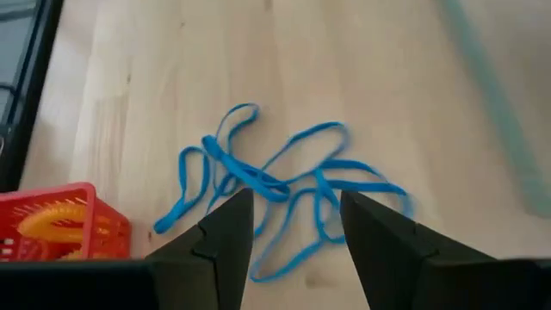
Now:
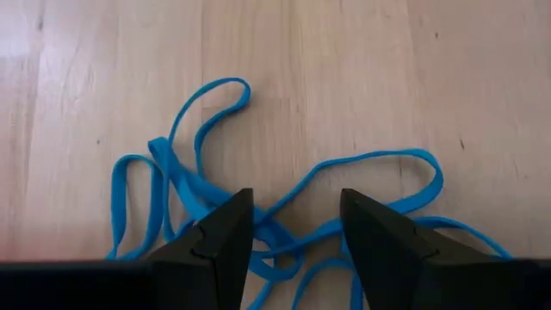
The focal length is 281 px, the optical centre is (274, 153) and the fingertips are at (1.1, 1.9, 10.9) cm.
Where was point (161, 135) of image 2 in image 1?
[209, 134]
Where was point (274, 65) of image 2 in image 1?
[269, 98]
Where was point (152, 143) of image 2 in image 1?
[204, 138]
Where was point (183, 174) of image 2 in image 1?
[222, 154]
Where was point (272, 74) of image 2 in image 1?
[268, 104]
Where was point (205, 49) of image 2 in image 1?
[231, 90]
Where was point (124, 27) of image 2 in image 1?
[182, 79]
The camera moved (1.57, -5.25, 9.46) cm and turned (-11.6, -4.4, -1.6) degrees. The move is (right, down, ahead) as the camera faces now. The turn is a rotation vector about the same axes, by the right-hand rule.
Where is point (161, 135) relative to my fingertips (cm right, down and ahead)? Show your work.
In image 1: (209, 134)
Lens distortion: small
With the camera's turn undone = (209, 134) rotated by (11.6, 4.4, 1.6) degrees = (231, 74)
Disparity in x = 231 - 161 = 70 px
Pixels from centre = 231 - 274 = -43 px
Depth = (focal length · move right - pixels from centre · move ahead) / disparity = (281 · 1.57 - (-43) · 9.46) / 70 = (441.17 - (-406.78)) / 70 = 847.95 / 70 = 12.1 cm
Right of the camera = (x - centre x) · depth / focal length = (161 - 274) · 12.1 / 281 = -4.9 cm
Down from the camera = (y - centre y) · depth / focal length = (135 - 153) · 12.1 / 281 = -0.8 cm
Offset = (right, down, depth) - fingertips = (-4.9, -0.8, 12.1) - (1.1, 1.9, 10.9) = (-6.0, -2.7, 1.2) cm
Between the fingers? no
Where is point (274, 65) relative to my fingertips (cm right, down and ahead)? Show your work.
In image 1: (269, 98)
Lens distortion: small
With the camera's turn undone = (269, 98) rotated by (11.6, 4.4, 1.6) degrees = (294, 36)
Disparity in y = 36 - 65 = -29 px
Pixels from centre = 36 - 153 = -117 px
Depth = (focal length · move down - pixels from centre · move ahead) / disparity = (281 · (-5.25) - (-117) · 9.46) / (-29) = (-1475.25 - (-1106.82)) / (-29) = -368.43 / (-29) = 12.7 cm
Right of the camera = (x - centre x) · depth / focal length = (274 - 274) · 12.7 / 281 = 0.0 cm
Down from the camera = (y - centre y) · depth / focal length = (65 - 153) · 12.7 / 281 = -4.0 cm
Offset = (right, down, depth) - fingertips = (0.0, -4.0, 12.7) - (1.1, 1.9, 10.9) = (-1.1, -5.9, 1.8) cm
Between the fingers? no
